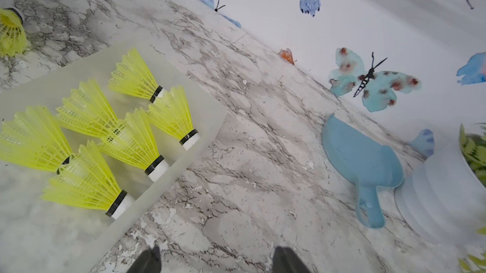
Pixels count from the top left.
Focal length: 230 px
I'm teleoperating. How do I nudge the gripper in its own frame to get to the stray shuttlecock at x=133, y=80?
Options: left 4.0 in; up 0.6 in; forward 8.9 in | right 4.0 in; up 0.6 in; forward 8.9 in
left 4.0 in; up 0.6 in; forward 8.9 in

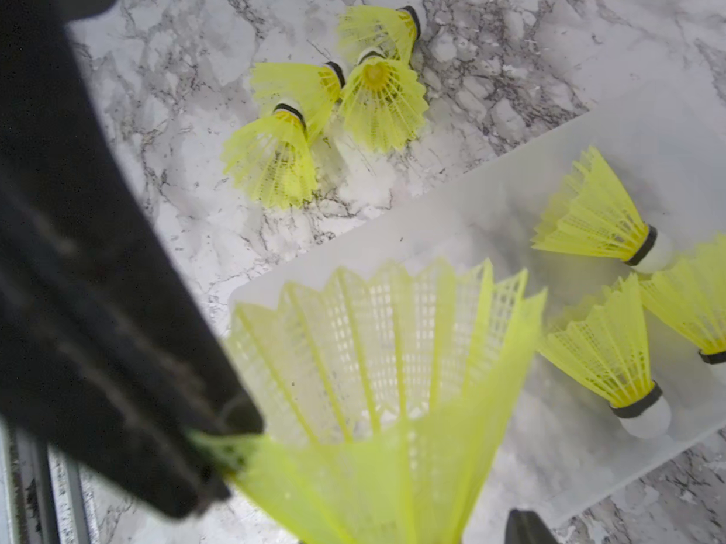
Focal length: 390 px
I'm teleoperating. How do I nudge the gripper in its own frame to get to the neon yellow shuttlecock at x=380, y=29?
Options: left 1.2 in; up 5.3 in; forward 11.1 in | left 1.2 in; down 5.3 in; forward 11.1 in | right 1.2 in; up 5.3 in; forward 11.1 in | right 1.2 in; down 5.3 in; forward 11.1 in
left 1.2 in; up 5.3 in; forward 11.1 in

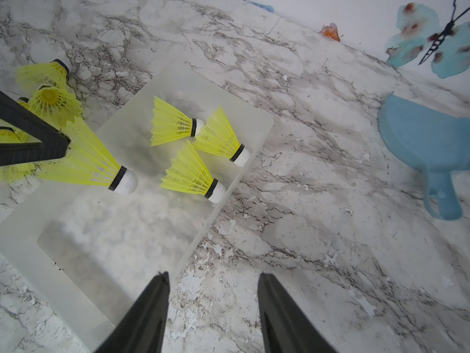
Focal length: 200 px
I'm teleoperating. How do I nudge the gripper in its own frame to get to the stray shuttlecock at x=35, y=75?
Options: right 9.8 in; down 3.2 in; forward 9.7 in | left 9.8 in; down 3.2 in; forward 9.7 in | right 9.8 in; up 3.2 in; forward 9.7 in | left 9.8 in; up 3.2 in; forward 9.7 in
left 9.8 in; up 3.2 in; forward 9.7 in

